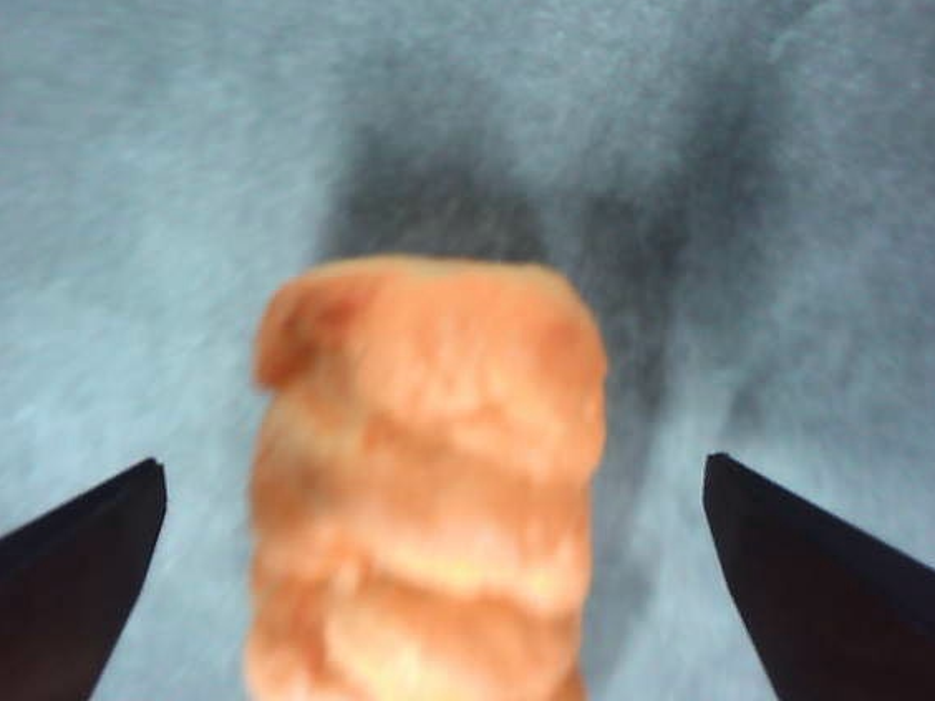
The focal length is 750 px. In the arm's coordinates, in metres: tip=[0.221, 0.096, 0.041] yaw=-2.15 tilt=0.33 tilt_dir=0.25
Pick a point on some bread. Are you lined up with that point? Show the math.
Bread: at (430, 486)
Going straight down, the gripper lands at: (440, 480)
Offset right in the picture ≈ 0.004 m
Offset up in the picture ≈ 0.009 m
Picture right, in the arm's axes = (cos(yaw), sin(yaw)) = (cos(-2.15), sin(-2.15)) = (-0.547, -0.837)
Picture up, in the arm's axes = (-sin(yaw), cos(yaw)) = (0.837, -0.547)
Move = offset right × picture right + offset up × picture up = 0.004 × (-0.547, -0.837) + 0.009 × (0.837, -0.547) = (0.005, -0.008) m
Goal = tip + move = (0.221, 0.096) + (0.005, -0.008) = (0.226, 0.088) m
Distance to move = √(0.005² + (-0.008)²) = 0.009 m
Lined up (within 0.02 m)? 0.009 < 0.02, so yes
